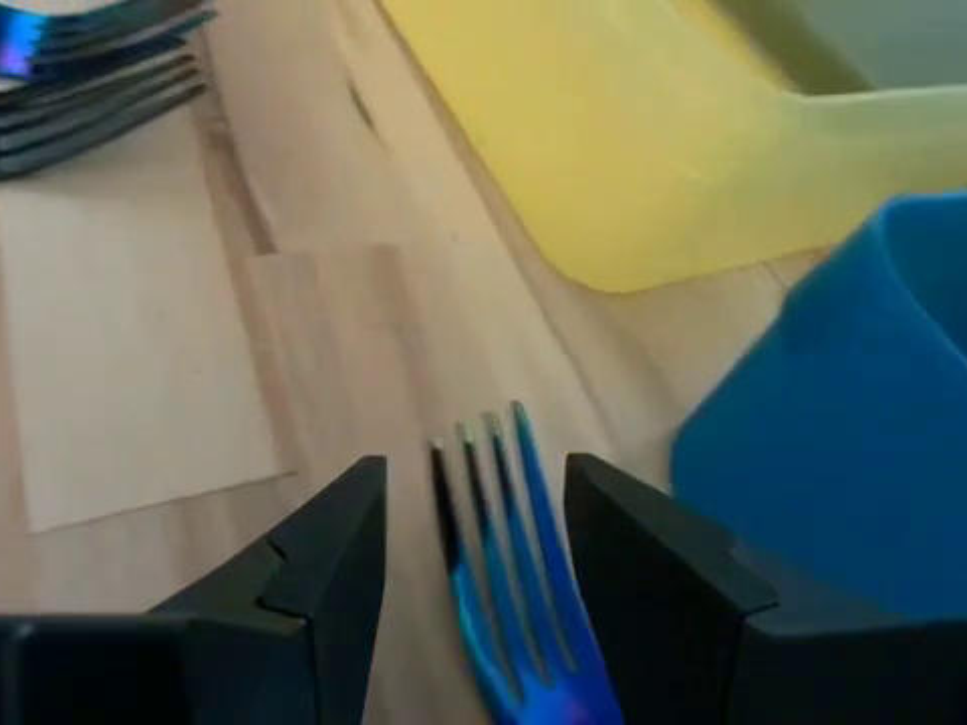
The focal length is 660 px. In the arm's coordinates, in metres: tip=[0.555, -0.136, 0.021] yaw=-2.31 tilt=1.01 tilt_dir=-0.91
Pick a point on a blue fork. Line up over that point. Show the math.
Blue fork: pixel (490, 542)
Spot straight below the gripper: (451, 517)
Gap right in the picture ≈ 0.008 m
Gap up in the picture ≈ -0.004 m
Picture right, in the arm's axes = (cos(yaw), sin(yaw)) = (cos(-2.31), sin(-2.31)) = (-0.674, -0.739)
Picture up, in the arm's axes = (-sin(yaw), cos(yaw)) = (0.739, -0.674)
Move = gap right × picture right + gap up × picture up = 0.008 × (-0.674, -0.739) + (-0.004) × (0.739, -0.674) = (-0.008, -0.003) m
Goal = tip + move = (0.555, -0.136) + (-0.008, -0.003) = (0.547, -0.139) m
Distance to move = √((-0.008)² + (-0.003)²) = 0.009 m
Lined up before moving (within 0.02 m)? 0.009 < 0.02, so yes
